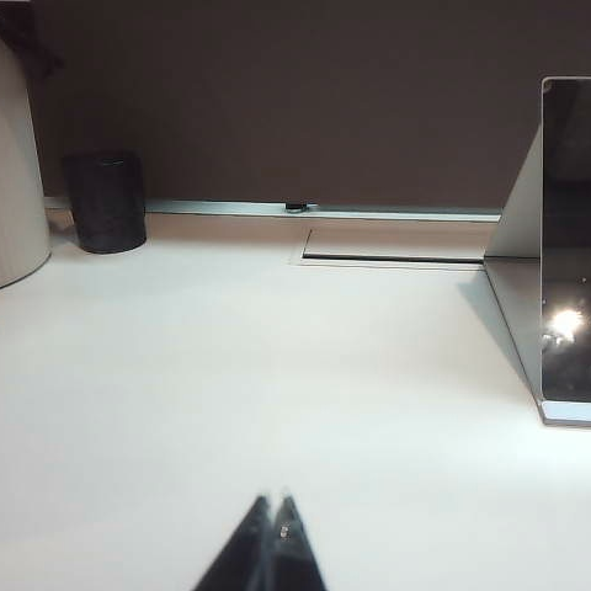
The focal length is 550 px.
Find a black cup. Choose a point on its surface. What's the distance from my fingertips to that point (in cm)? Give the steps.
Where the fingertips would meet: pixel (280, 514), depth ~ 21.8 cm
Black cup: pixel (102, 179), depth ~ 60.1 cm
Forward = object depth - fingertip depth = 60.1 - 21.8 = 38.3 cm
Right of the fingertips ~ -22.4 cm
Down from the fingertips ~ -21.3 cm
Distance = sqrt(forward**2 + right**2 + down**2) = sqrt(38.3**2 + (-22.4)**2 + (-21.3)**2) = 49.2 cm
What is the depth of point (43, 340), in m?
0.457
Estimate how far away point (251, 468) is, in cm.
32.4
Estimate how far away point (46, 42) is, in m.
0.647
